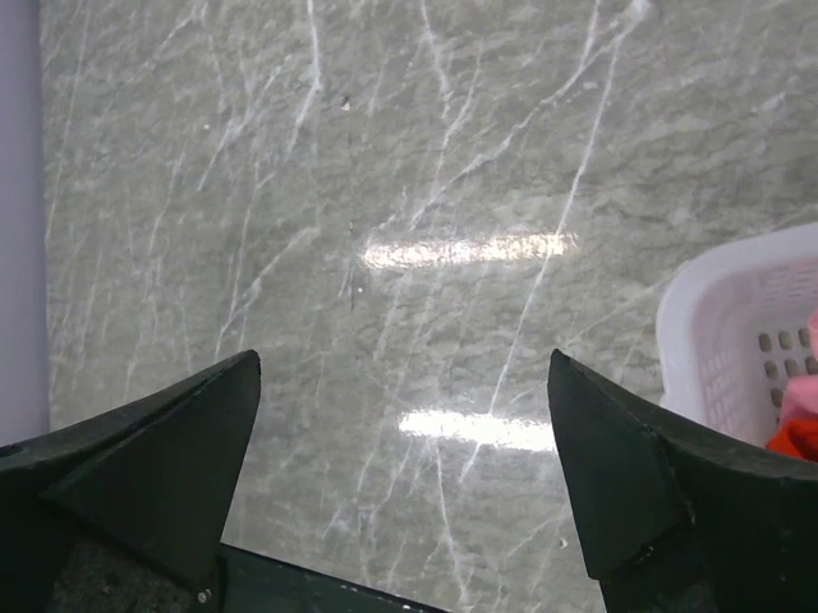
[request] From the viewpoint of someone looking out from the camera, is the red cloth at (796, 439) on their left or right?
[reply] Right.
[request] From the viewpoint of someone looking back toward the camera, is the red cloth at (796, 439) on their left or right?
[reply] Left.
